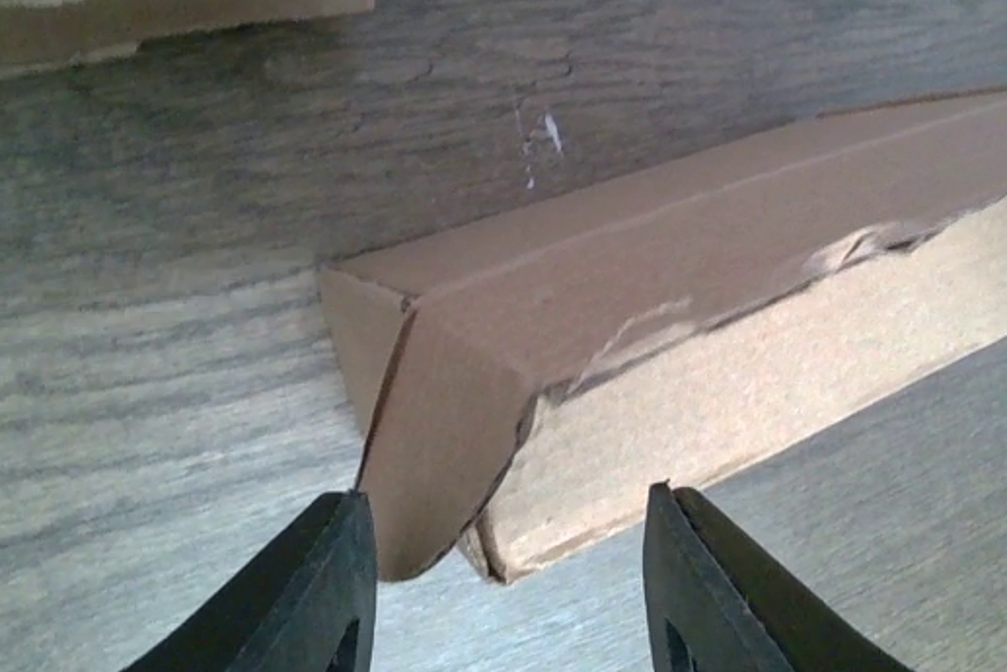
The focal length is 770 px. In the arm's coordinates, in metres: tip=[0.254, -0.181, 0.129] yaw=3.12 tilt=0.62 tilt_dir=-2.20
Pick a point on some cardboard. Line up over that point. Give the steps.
Cardboard: pixel (548, 357)
Going straight down, the gripper lands at: (344, 411)
Error right in the picture ≈ 0.000 m
Error up in the picture ≈ 0.023 m
Picture right, in the arm's axes = (cos(yaw), sin(yaw)) = (cos(3.12), sin(3.12)) = (-1.000, 0.022)
Picture up, in the arm's axes = (-sin(yaw), cos(yaw)) = (-0.022, -1.000)
Move = error right × picture right + error up × picture up = 0.000 × (-1.000, 0.022) + 0.023 × (-0.022, -1.000) = (-0.001, -0.023) m
Target = tip + move = (0.254, -0.181) + (-0.001, -0.023) = (0.253, -0.204) m
Length of the move = √((-0.001)² + (-0.023)²) = 0.023 m
Already lined up (within 0.02 m)? 0.023 ≥ 0.02, so no
